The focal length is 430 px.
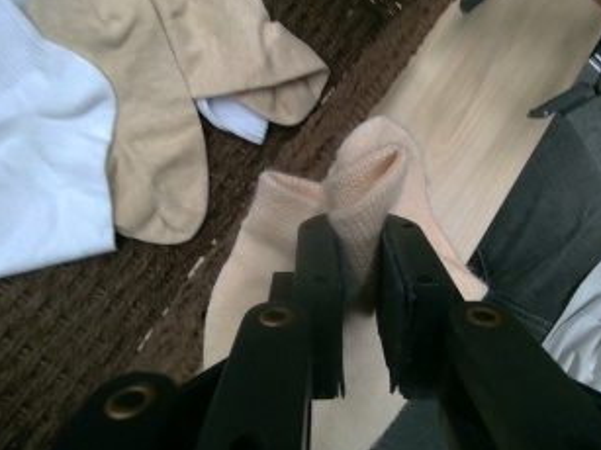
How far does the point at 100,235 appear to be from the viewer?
24.8cm

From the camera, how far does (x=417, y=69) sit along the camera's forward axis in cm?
32.6

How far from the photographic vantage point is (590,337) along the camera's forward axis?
1.259 ft

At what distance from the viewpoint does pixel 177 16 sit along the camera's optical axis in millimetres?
255

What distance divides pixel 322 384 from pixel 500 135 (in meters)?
0.327

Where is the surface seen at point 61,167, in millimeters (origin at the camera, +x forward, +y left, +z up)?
(247, 136, 33)

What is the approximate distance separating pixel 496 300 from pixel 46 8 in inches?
17.78

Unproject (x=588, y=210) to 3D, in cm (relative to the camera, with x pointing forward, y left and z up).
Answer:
(43.0, -30.1, 1.5)

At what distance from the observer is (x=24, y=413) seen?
0.817ft

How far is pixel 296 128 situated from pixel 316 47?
5.9 cm

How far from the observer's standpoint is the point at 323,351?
0.249 feet

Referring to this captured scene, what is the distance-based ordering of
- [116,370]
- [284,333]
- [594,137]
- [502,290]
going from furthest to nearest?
[594,137]
[502,290]
[116,370]
[284,333]

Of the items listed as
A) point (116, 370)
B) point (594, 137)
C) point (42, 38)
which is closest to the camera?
point (42, 38)

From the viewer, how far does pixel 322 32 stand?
0.974 ft

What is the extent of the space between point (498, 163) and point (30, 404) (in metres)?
0.365

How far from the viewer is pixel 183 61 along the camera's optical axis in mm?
259

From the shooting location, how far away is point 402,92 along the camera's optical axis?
0.322m

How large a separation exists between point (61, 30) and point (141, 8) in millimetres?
44

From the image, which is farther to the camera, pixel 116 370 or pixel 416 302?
pixel 116 370

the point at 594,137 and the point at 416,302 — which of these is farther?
the point at 594,137

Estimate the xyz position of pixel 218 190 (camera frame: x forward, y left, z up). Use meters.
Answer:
(0.279, 0.053, 0.022)

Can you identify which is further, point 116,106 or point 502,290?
point 502,290

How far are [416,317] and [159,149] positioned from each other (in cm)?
22.2
